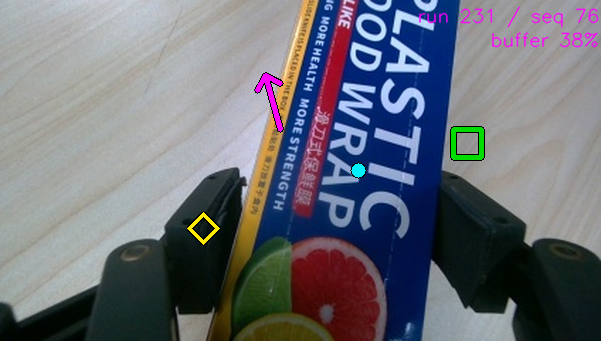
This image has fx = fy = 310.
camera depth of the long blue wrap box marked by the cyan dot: 82 mm
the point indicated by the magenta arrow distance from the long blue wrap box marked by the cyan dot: 81 mm
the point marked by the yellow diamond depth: 66 mm
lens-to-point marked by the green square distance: 151 mm
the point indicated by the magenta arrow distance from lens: 142 mm
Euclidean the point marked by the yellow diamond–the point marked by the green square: 136 mm
